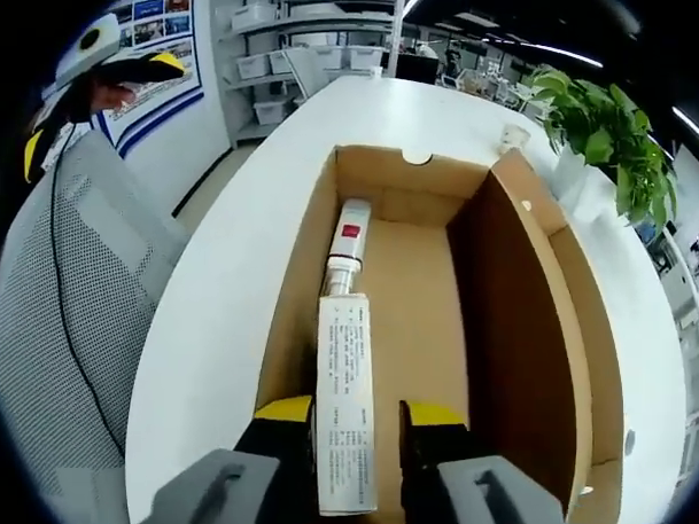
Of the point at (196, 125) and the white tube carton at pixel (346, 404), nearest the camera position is the white tube carton at pixel (346, 404).
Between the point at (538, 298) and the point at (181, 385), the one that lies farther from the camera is the point at (181, 385).
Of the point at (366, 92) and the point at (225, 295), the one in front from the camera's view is the point at (225, 295).
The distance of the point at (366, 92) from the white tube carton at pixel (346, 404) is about 943 millimeters.
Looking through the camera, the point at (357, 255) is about 200 millimeters away.
